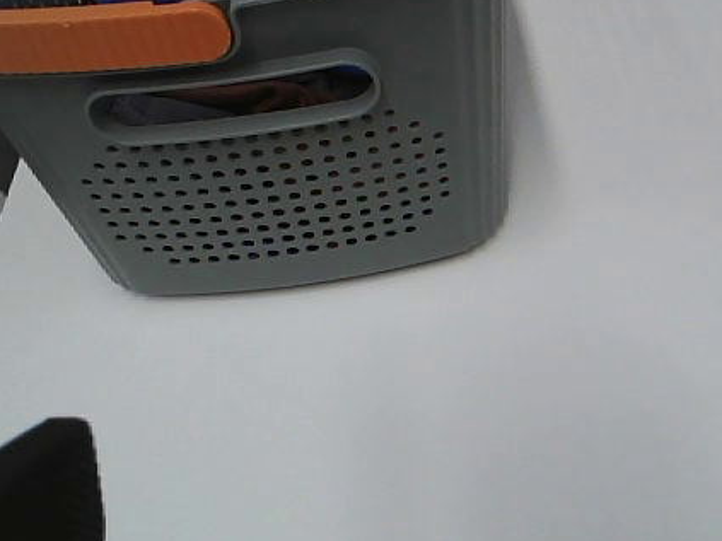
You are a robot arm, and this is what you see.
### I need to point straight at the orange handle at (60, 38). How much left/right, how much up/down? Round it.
Left by 5 inches and up by 1 inch

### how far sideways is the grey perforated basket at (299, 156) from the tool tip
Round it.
Left by 2 inches

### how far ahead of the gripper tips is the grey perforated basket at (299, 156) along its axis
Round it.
~11 inches

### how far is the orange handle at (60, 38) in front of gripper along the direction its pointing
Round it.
~9 inches

